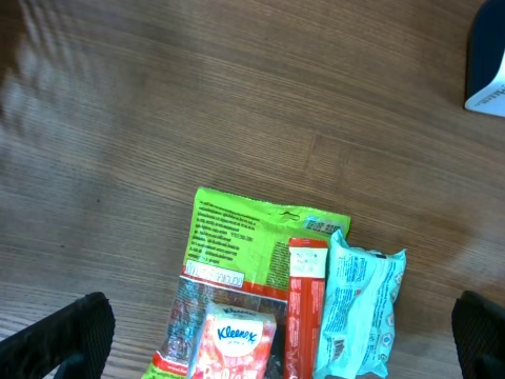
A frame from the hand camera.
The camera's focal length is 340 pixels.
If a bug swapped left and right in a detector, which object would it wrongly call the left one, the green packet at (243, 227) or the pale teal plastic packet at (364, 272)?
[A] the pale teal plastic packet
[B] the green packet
[A]
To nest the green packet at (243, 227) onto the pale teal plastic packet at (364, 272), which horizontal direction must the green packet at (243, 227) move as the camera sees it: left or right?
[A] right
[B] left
[A]
